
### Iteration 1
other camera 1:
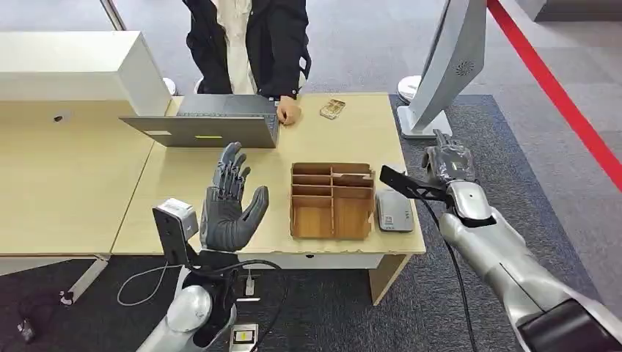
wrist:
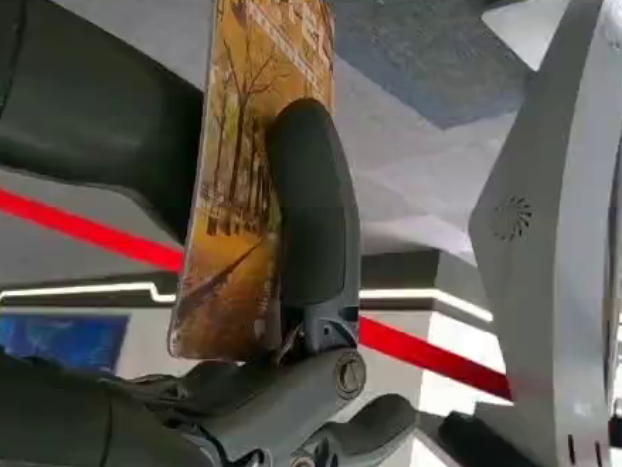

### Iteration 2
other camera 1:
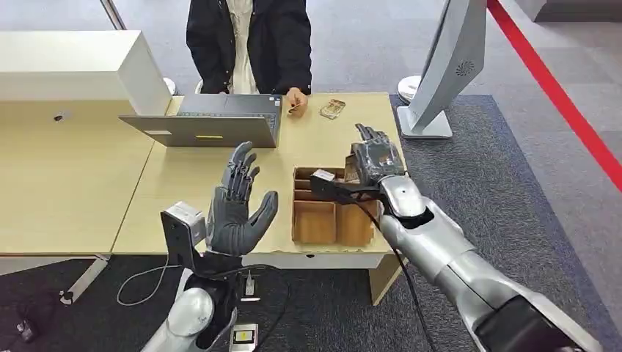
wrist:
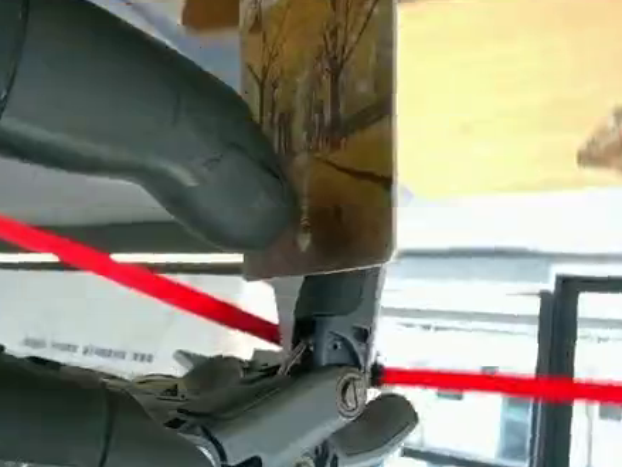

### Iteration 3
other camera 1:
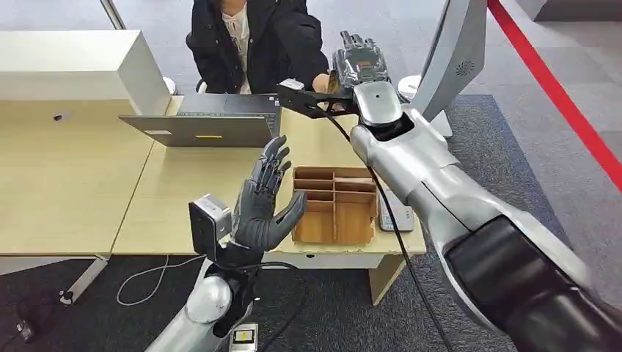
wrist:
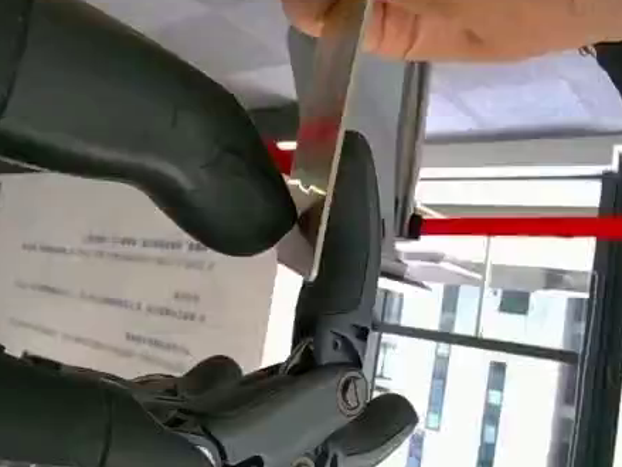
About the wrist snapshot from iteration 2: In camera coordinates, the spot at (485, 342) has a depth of 4.01 meters.
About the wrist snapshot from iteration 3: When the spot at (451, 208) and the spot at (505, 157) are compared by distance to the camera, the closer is the spot at (505, 157).
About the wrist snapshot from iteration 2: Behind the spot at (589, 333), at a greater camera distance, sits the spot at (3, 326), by 1.28 meters.
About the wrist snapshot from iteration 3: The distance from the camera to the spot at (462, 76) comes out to 2.90 meters.
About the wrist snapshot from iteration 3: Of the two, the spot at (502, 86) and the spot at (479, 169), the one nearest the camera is the spot at (502, 86).
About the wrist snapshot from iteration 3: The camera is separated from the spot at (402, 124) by 1.58 meters.
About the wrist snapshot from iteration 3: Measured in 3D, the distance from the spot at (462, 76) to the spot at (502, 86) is 0.21 meters.
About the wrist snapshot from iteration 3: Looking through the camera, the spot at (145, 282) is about 4.25 meters away.
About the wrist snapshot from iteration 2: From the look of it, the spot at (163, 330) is 3.87 meters from the camera.
